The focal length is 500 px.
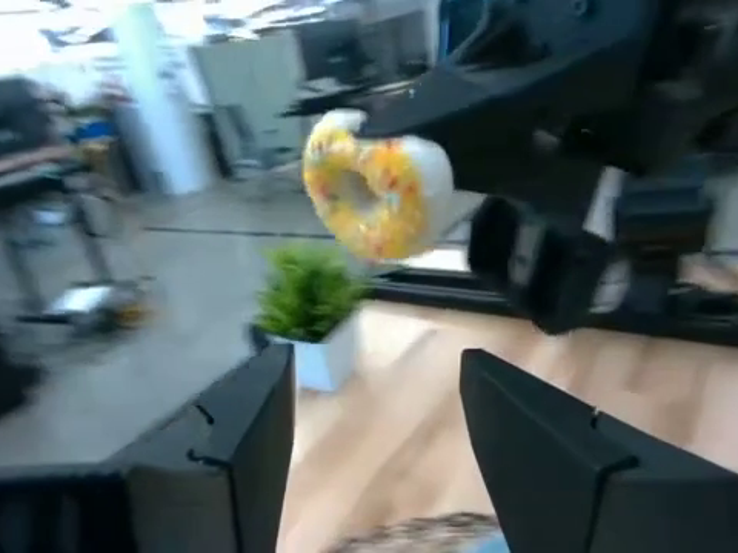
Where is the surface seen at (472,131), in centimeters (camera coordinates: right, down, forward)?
(2.9, -4.1, 14.3)

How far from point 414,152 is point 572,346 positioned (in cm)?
46.4

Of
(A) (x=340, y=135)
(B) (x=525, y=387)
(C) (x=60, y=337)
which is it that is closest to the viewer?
(B) (x=525, y=387)

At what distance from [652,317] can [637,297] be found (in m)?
0.03

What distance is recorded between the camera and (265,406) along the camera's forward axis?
2.93 inches

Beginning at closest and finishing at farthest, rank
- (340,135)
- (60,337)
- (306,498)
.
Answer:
(340,135) → (306,498) → (60,337)

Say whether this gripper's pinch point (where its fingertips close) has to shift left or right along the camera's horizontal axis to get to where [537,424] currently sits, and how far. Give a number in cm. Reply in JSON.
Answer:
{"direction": "right", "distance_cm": 2.2}

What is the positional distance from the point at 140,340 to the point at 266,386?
9.799 ft

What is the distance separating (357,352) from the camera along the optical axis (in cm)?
55.2

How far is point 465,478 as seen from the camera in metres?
0.40

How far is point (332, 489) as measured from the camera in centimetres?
40.7

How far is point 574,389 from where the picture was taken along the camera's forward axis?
473mm

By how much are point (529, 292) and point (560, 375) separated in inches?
12.27

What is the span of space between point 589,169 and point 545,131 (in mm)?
25

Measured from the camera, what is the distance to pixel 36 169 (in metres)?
2.81

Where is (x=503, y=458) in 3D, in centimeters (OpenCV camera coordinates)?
(2.3, 3.2, 8.8)

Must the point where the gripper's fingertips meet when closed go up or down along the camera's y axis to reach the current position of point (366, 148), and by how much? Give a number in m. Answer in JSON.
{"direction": "up", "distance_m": 0.055}

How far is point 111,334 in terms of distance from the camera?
2.90 meters

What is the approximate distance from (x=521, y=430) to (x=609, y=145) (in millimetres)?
125

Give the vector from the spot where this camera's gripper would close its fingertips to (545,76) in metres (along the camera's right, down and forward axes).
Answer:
(0.046, -0.076, 0.033)

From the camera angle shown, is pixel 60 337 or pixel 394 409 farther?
pixel 60 337

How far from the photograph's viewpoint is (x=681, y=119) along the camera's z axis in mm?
166

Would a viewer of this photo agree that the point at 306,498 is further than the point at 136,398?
No

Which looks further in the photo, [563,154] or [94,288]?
[94,288]

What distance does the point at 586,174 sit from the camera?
165 millimetres

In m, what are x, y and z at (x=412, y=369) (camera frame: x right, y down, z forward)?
(0.047, 0.102, 0.551)

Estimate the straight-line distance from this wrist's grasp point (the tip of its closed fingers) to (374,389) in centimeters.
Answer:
43.1
